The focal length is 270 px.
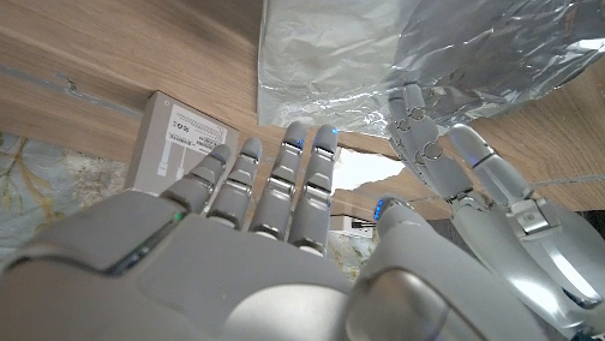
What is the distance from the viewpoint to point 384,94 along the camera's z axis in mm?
222

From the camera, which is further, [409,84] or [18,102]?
[18,102]

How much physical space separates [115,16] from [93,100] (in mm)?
161

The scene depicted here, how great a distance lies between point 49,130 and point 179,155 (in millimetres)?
297

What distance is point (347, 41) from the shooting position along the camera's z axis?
0.582ft

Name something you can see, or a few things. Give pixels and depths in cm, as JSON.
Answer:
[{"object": "foil", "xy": [436, 28], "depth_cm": 17.0}, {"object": "box", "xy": [181, 136], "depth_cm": 28.4}]

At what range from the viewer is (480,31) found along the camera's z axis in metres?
0.166

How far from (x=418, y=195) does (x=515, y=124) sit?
28.6 cm

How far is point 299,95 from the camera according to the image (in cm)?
22.6

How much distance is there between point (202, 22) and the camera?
0.622 feet

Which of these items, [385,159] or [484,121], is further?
[385,159]

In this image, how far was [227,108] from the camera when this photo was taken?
0.298 meters

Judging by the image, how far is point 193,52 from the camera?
218 mm

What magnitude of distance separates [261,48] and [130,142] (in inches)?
13.41

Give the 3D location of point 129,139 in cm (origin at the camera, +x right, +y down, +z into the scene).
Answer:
(-27.9, -4.5, 40.9)

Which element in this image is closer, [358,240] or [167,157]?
[167,157]

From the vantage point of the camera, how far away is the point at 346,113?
0.815 ft

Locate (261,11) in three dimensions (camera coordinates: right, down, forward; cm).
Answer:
(-2.9, -10.0, 17.9)
